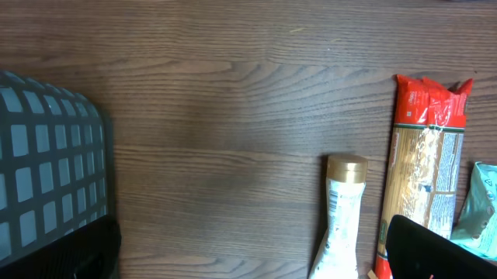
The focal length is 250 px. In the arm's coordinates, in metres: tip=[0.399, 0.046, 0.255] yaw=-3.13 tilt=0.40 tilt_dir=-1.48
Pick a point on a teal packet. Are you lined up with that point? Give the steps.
Teal packet: at (474, 235)
Going straight down, the gripper lands at: (254, 152)
Offset right in the image ≈ 0.284 m
Offset up in the image ≈ -0.101 m
Image right, in the arm's axes = (cos(yaw), sin(yaw)) = (cos(-3.13), sin(-3.13)) = (-1.000, -0.012)
Image up, in the arm's axes = (-sin(yaw), cos(yaw)) = (0.012, -1.000)
Move = offset right · image right + offset up · image up = 0.284 · (-1.000, -0.012) + (-0.101) · (0.012, -1.000) = (-0.285, 0.098) m
New position = tip + move = (0.399, 0.046) + (-0.285, 0.098) = (0.114, 0.144) m
Distance to move = √((-0.285)² + 0.098²) = 0.301 m
Lined up (within 0.02 m)? 0.301 ≥ 0.02, so no
